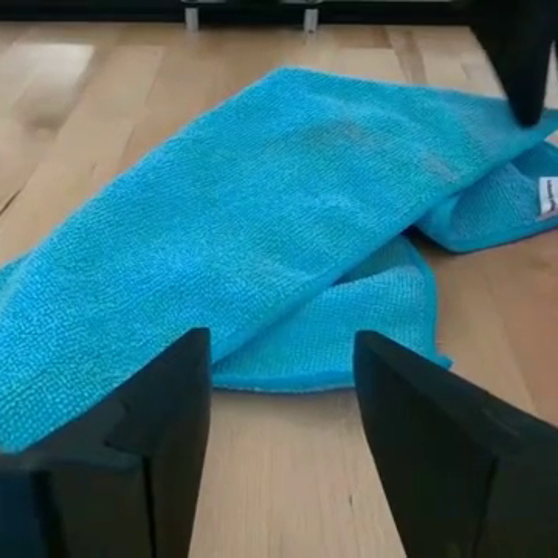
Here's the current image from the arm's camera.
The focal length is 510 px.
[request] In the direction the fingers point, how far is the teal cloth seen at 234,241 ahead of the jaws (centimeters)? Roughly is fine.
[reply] 11
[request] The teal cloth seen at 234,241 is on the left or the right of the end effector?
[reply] left
